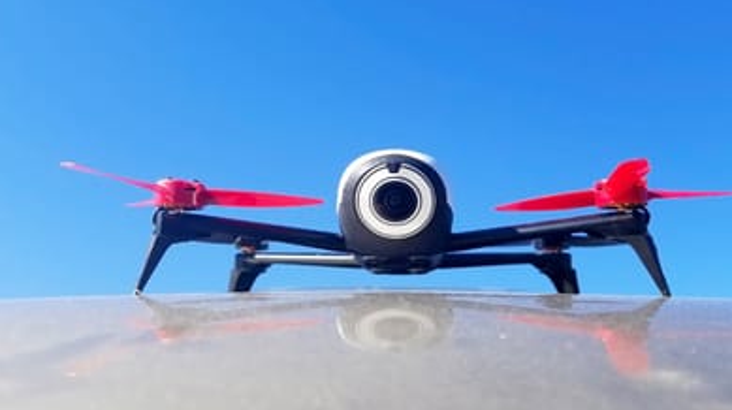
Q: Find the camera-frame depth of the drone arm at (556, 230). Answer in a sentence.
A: The z-distance from the camera to the drone arm at (556, 230) is 41.3 centimeters.
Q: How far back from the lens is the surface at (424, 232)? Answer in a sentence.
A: Judging by eye, the surface at (424, 232) is 40.4 centimeters from the camera.
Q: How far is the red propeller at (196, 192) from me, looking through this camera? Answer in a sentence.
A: From the viewpoint of this photo, the red propeller at (196, 192) is 43.1 centimeters away.
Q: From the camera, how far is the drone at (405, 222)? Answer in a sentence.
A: The camera sees the drone at (405, 222) at a depth of 40.7 centimeters.
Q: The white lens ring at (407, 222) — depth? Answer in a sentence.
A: The white lens ring at (407, 222) is at a depth of 40.7 centimeters.
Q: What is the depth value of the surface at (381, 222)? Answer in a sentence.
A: The distance between the lens and the surface at (381, 222) is 41.2 centimeters.
